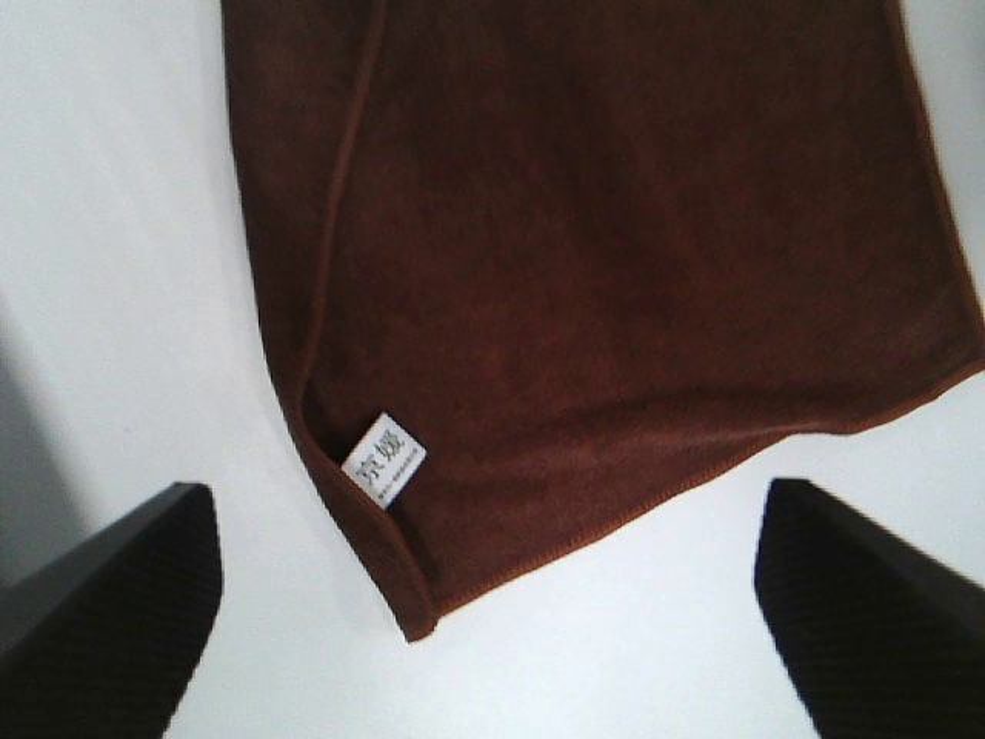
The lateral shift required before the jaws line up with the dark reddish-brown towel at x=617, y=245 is 60 millimeters right.
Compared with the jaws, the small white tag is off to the left.
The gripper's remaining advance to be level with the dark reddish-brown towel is 227 millimeters.
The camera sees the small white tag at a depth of 324 millimeters.
